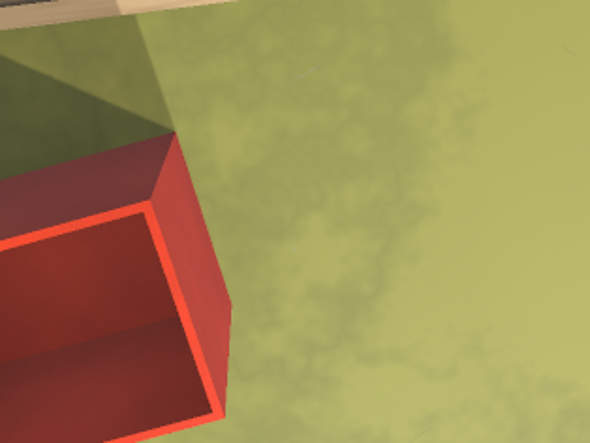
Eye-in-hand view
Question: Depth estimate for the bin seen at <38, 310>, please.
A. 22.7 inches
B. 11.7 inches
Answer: B

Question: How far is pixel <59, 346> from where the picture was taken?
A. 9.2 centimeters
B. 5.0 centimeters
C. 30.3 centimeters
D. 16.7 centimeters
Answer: C

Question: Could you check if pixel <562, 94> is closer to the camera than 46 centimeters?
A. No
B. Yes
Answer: B

